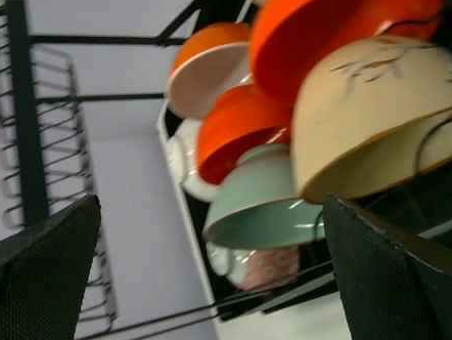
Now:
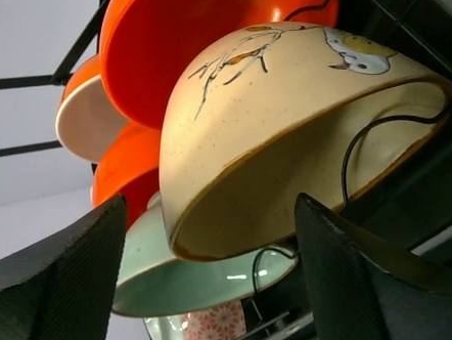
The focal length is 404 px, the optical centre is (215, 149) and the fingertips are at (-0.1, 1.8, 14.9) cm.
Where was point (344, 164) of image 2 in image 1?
[420, 146]
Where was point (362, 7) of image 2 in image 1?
out of view
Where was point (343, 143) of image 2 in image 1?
[423, 131]
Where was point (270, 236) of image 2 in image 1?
[349, 194]
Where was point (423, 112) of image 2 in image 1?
out of view
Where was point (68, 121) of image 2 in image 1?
[177, 82]
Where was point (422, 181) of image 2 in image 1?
out of view
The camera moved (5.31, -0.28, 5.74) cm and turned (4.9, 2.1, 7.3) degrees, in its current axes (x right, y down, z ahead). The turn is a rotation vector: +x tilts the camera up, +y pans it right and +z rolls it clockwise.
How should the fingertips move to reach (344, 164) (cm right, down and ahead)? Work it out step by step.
In image 1: (420, 146)
Lens distortion: small
With the camera's turn undone = (420, 146) rotated by (-4.9, -2.1, -7.3) degrees = (402, 156)
Disparity in x = 402 − 344 = 58 px
Pixels from centre = 402 − 215 = 187 px
Depth = (focal length × move right − pixels from centre × move ahead) / disparity = (404 × 5.31 − 187 × 5.74) / 58 = (2145.24 − 1073.38) / 58 = 1071.86 / 58 = 18.5 cm
Right of the camera = (x − centre x) × depth / focal length = (344 − 215) × 18.5 / 404 = 5.9 cm
Down from the camera = (y − centre y) × depth / focal length = (164 − 149) × 18.5 / 404 = 0.7 cm
Offset = (right, down, depth) − fingertips = (5.9, 0.7, 18.5) − (-0.1, 1.8, 14.9) = (6.0, -1.1, 3.6) cm
Between the fingers? no
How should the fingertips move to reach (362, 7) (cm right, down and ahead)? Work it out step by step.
In image 1: out of view, so can't triangulate
Estimated depth ≈ 18.1 cm
Right of the camera = (x − centre x) × depth / focal length = (362 − 215) × 18.1 / 404 = 6.6 cm
Down from the camera = (y − centre y) × depth / focal length = (7 − 149) × 18.1 / 404 = -6.4 cm
Offset = (right, down, depth) − fingertips = (6.6, -6.4, 18.1) − (-0.1, 1.8, 14.9) = (6.7, -8.2, 3.2) cm
Between the fingers? no
